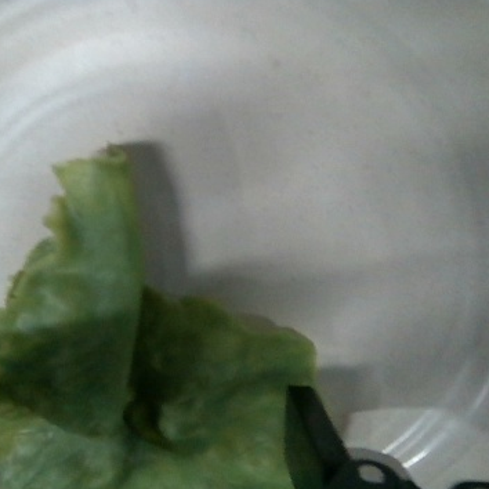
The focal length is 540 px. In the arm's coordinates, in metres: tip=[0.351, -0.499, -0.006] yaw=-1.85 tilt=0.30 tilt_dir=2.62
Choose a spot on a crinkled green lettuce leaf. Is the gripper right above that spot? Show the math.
Crinkled green lettuce leaf: at (138, 386)
Where the gripper would land: (137, 414)
Gap right in the image ≈ 0.004 m
Gap up in the image ≈ 0.024 m
Image right, in the arm's axes = (cos(yaw), sin(yaw)) = (cos(-1.85), sin(-1.85)) = (-0.276, -0.961)
Image up, in the arm's axes = (-sin(yaw), cos(yaw)) = (0.961, -0.276)
Move = gap right × image right + gap up × image up = 0.004 × (-0.276, -0.961) + 0.024 × (0.961, -0.276) = (0.022, -0.010) m
Goal = tip + move = (0.351, -0.499) + (0.022, -0.010) = (0.373, -0.509) m
Distance to move = √(0.022² + (-0.010)²) = 0.024 m
Lined up (within 0.02 m)? 0.024 ≥ 0.02, so no
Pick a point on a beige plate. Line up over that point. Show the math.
Beige plate: at (347, 149)
Where the gripper would land: (137, 414)
Gap right in the image ≈ 0.052 m
Gap up in the image ≈ 0.086 m
Image right, in the arm's axes = (cos(yaw), sin(yaw)) = (cos(-1.85), sin(-1.85)) = (-0.276, -0.961)
Image up, in the arm's axes = (-sin(yaw), cos(yaw)) = (0.961, -0.276)
Move = gap right × image right + gap up × image up = 0.052 × (-0.276, -0.961) + 0.086 × (0.961, -0.276) = (0.068, -0.074) m
Goal = tip + move = (0.351, -0.499) + (0.068, -0.074) = (0.419, -0.573) m
Distance to move = √(0.068² + (-0.074)²) = 0.100 m
Lined up before the move (within 0.02 m)? 0.100 ≥ 0.02, so no
